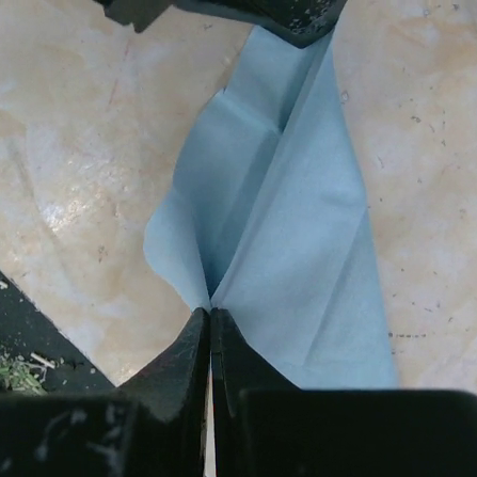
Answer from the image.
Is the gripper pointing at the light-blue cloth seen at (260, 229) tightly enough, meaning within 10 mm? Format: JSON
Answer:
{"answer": false}
